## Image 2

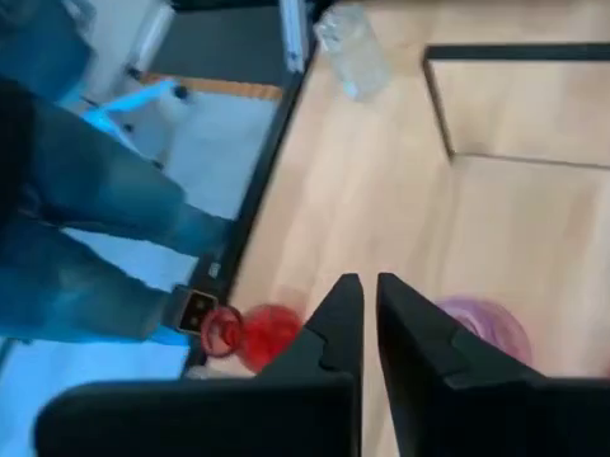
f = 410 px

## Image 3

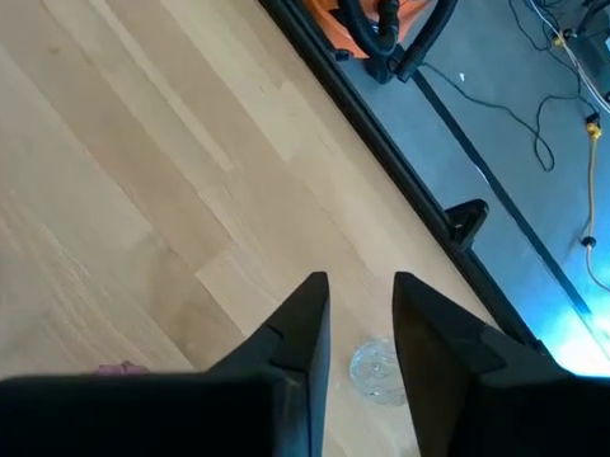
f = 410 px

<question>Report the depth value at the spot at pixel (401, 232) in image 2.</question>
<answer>0.399 m</answer>
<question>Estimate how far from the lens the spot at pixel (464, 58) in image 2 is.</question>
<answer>0.227 m</answer>
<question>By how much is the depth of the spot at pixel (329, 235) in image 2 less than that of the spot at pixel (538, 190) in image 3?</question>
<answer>1.553 m</answer>
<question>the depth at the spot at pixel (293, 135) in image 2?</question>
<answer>0.503 m</answer>
